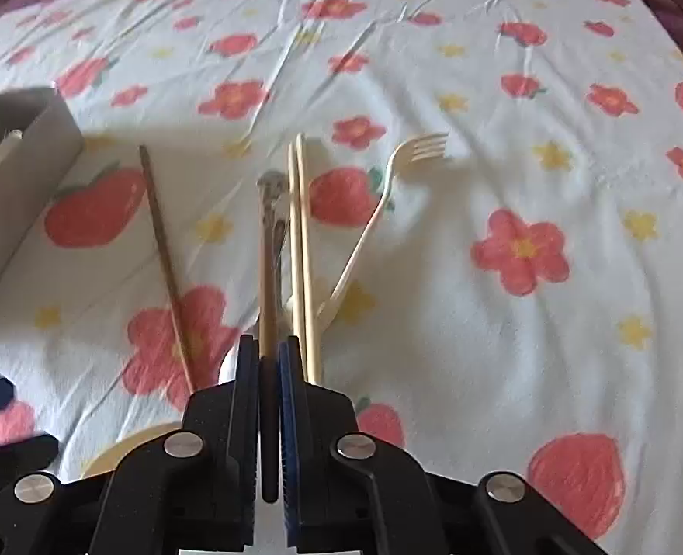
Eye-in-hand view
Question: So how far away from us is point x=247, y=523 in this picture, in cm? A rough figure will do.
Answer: Depth: 7 cm.

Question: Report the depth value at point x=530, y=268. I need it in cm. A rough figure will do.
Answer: Roughly 24 cm.

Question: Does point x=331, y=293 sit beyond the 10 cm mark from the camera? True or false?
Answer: True.

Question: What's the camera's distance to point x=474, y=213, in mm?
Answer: Its depth is about 262 mm.

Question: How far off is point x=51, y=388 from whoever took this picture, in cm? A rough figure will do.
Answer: I'd estimate 21 cm.

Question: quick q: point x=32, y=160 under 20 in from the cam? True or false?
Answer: True.

